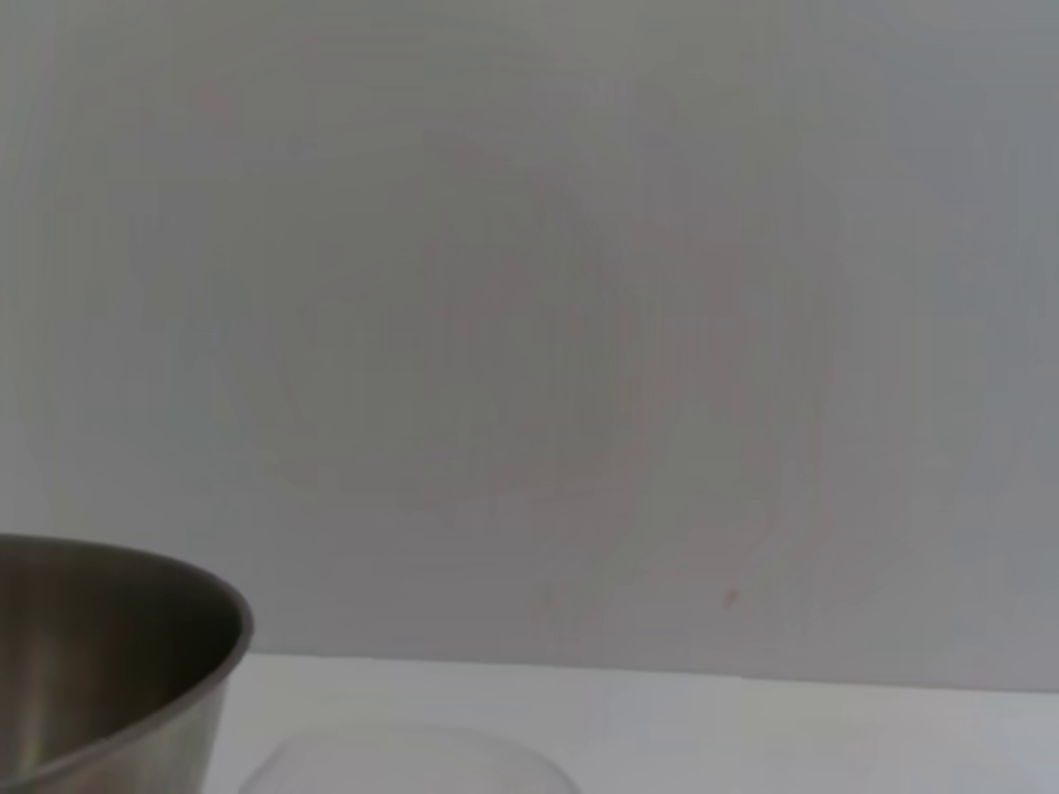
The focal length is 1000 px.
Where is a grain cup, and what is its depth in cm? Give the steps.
Location: (412, 763)
Edge pixels: (265, 760), (548, 760)
Span in pixels = 548 − 265 = 283 px
True span ≈ 10.8 cm
Distance = focal length × true span / span in pixels = 1000 × 10.8 / 283 = 38.2 cm
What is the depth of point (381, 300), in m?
0.45
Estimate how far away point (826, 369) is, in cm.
45.5
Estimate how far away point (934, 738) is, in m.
0.43
